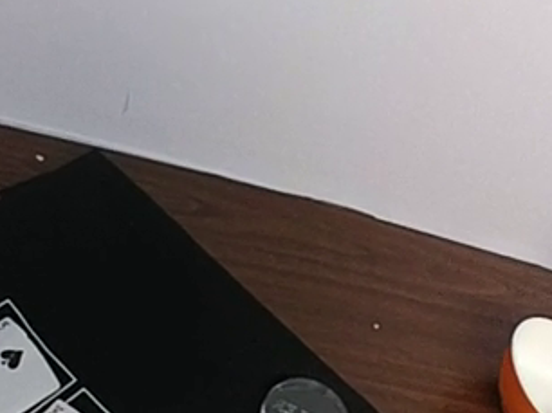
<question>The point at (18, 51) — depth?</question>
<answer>I'd say 46.1 cm.</answer>
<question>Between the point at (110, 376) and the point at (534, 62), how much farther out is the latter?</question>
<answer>The point at (534, 62) is farther by 13.2 cm.</answer>
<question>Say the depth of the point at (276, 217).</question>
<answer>Somewhere near 53.0 cm.</answer>
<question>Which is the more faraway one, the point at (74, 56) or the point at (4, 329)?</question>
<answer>The point at (74, 56).</answer>
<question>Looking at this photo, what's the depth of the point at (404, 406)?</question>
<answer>Roughly 43.1 cm.</answer>
